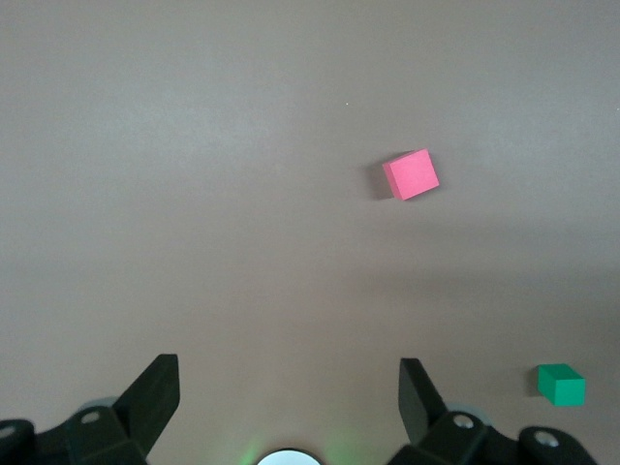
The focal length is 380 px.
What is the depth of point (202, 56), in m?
0.59
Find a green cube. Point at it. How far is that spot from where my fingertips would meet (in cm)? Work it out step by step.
Where the fingertips would meet: pixel (289, 378), depth: about 16.4 cm
Green cube: pixel (560, 383), depth: about 62.8 cm
Forward = object depth - fingertip depth = 62.8 - 16.4 = 46.4 cm
Right of the fingertips: about 42.8 cm
Down from the fingertips: about 18.5 cm
Distance = sqrt(forward^2 + right^2 + down^2) = sqrt(46.4^2 + 42.8^2 + 18.5^2) = 65.8 cm
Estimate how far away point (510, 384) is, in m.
0.68
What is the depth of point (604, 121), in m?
0.60
